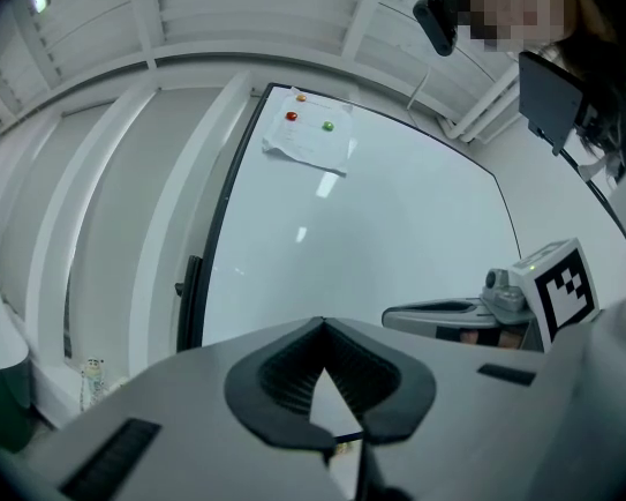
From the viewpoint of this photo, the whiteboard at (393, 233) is 36.1 cm away.
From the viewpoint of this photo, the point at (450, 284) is 36.3 cm away.
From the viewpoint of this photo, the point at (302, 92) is 42.8 cm away.
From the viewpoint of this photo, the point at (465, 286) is 37.5 cm away.
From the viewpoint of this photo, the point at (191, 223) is 72.9 cm away.
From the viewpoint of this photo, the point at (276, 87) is 41.4 cm away.
